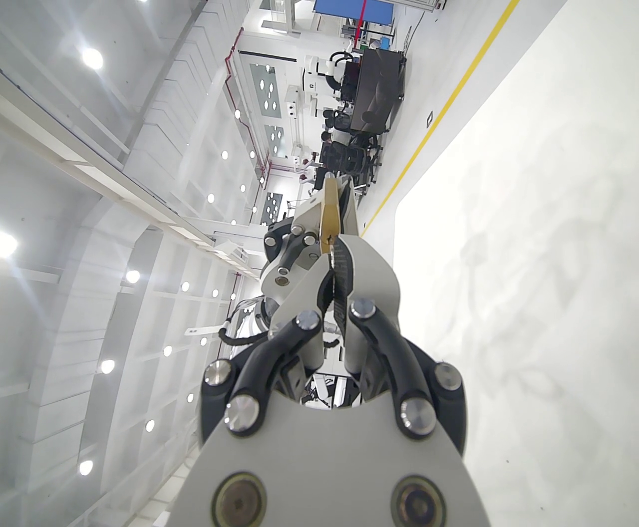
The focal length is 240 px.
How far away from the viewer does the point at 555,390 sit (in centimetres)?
17.2

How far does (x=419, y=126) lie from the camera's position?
99.96 inches

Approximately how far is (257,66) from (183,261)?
5539 mm

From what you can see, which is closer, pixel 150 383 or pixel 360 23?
pixel 150 383

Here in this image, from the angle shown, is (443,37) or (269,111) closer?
(443,37)

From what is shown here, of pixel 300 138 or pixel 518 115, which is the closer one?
pixel 518 115

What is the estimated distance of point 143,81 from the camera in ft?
12.711

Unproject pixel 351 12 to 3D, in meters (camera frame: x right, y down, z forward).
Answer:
(0.660, -5.458, 5.239)

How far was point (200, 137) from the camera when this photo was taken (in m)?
4.761

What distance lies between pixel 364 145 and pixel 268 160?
3.862 metres

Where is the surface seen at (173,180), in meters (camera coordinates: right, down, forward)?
(-2.788, -1.264, 4.323)

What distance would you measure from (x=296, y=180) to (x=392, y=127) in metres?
3.921

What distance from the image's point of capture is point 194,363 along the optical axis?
17.821 ft

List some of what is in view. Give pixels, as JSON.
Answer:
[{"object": "key", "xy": [331, 251]}]

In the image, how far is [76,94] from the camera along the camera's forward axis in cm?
285.8

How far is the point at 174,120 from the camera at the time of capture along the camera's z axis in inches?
164.87

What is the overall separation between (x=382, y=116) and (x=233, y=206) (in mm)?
4676

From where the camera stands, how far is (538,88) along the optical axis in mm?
225
